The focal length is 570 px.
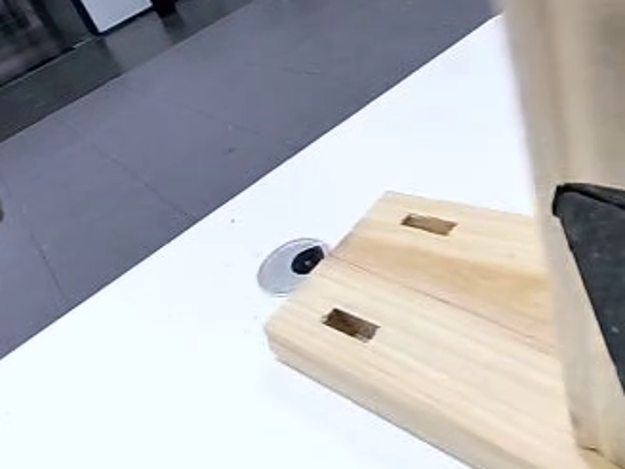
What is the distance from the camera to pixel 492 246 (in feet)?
1.12

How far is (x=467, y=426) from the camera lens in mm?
257

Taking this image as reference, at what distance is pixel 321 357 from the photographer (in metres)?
0.33

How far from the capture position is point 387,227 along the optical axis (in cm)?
39.0

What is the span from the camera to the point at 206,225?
0.55m

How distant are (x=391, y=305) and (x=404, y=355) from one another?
0.125 feet

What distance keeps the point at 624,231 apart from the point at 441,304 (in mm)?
245

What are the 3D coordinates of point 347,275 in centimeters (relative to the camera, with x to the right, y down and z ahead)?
(2.2, 2.5, 36.6)

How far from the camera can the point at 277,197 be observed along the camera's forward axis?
0.54 m

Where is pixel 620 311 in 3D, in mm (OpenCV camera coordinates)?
(42, 10, 81)

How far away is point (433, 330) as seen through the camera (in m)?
0.31

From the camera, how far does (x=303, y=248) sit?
0.46 metres

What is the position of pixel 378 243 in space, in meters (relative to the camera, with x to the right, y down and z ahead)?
(0.043, 0.005, 0.383)

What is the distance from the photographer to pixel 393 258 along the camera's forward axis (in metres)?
0.36
